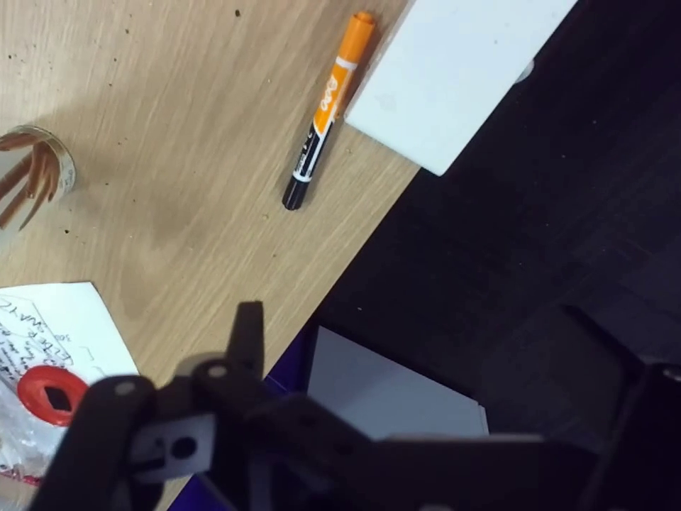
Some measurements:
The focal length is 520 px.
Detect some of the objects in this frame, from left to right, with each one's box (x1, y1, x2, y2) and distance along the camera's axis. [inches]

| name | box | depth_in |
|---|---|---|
| red plastic ring | [17, 366, 88, 427] | 25.3 |
| orange marker | [282, 11, 375, 210] | 13.6 |
| white box | [345, 0, 575, 175] | 12.1 |

